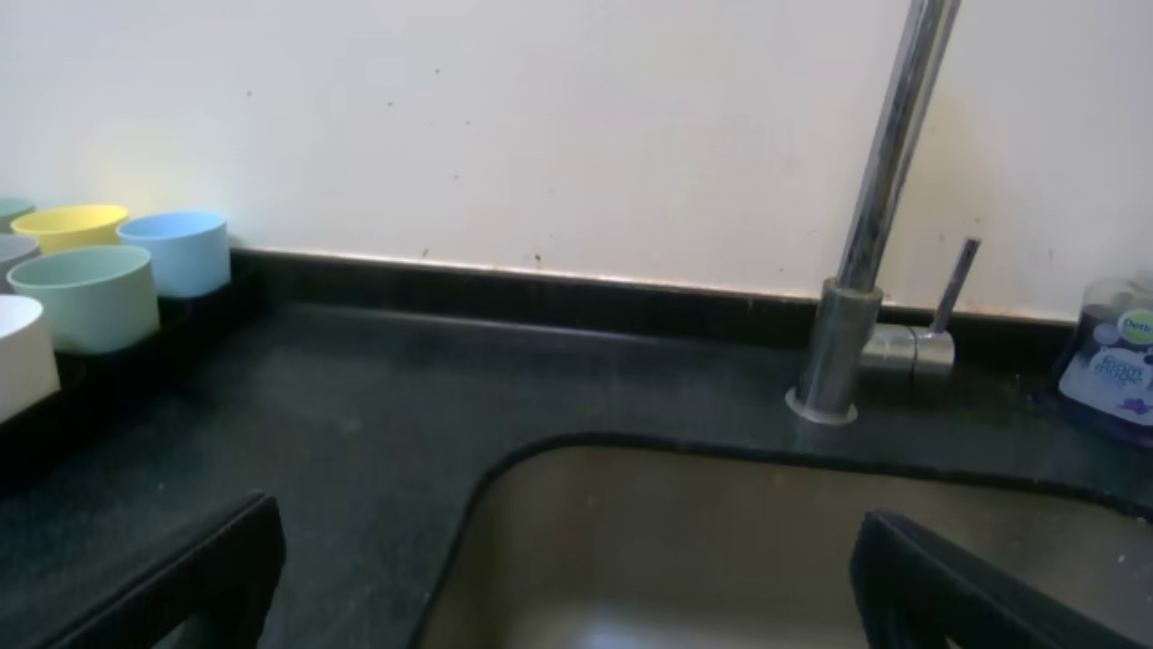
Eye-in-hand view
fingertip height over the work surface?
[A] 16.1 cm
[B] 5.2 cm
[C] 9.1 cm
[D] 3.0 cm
A
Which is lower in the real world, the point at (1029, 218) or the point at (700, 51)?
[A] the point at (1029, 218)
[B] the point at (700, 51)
A
